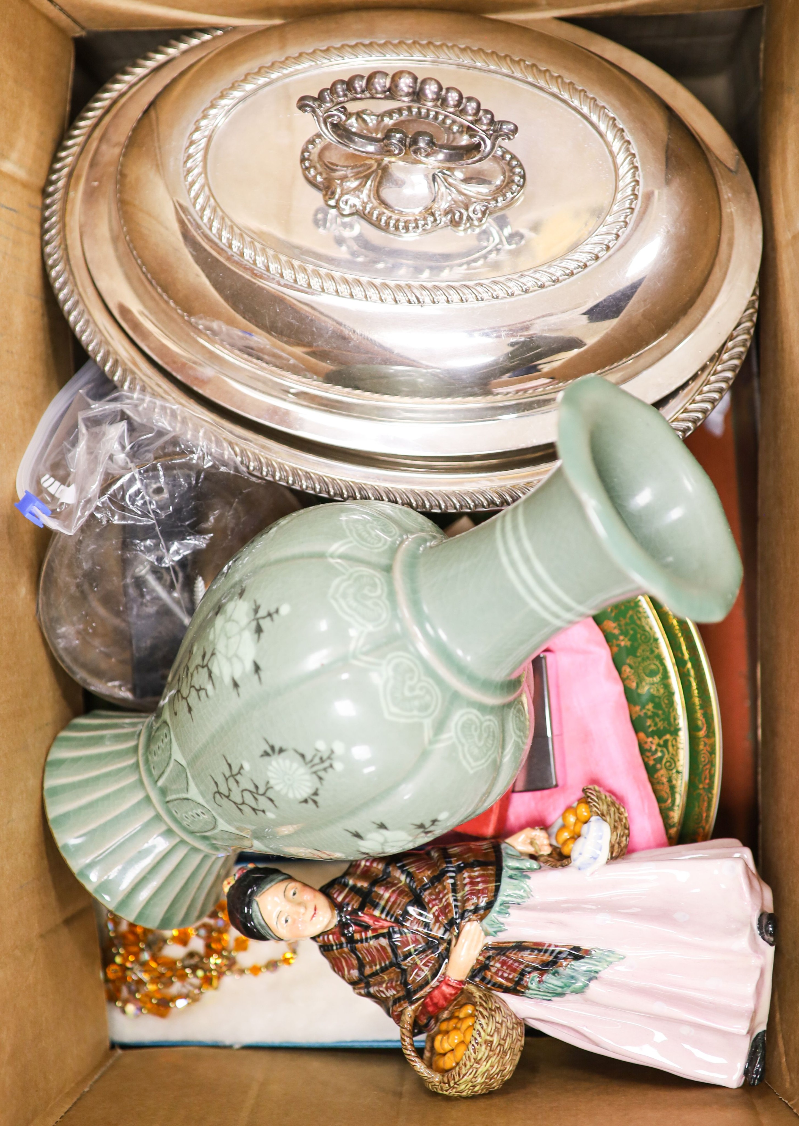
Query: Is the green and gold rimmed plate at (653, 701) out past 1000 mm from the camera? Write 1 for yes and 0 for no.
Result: 0
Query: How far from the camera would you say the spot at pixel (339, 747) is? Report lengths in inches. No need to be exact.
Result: 16 in.
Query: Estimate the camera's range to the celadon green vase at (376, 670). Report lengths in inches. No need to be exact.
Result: 16 in.
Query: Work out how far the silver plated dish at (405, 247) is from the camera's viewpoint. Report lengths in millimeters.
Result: 498 mm.
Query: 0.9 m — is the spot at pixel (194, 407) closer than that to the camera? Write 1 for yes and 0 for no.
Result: 1
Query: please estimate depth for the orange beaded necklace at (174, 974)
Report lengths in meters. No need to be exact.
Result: 0.59 m.
